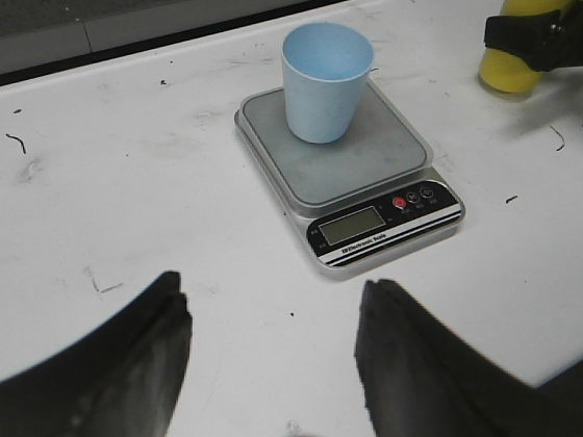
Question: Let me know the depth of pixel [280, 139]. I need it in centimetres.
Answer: 45.9 centimetres

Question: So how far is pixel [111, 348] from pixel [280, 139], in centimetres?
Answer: 38.7 centimetres

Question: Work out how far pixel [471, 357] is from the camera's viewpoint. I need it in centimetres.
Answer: 8.4 centimetres

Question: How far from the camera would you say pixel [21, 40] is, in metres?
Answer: 0.505 metres

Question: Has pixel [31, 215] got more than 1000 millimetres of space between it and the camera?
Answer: No

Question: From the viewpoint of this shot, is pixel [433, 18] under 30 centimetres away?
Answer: No

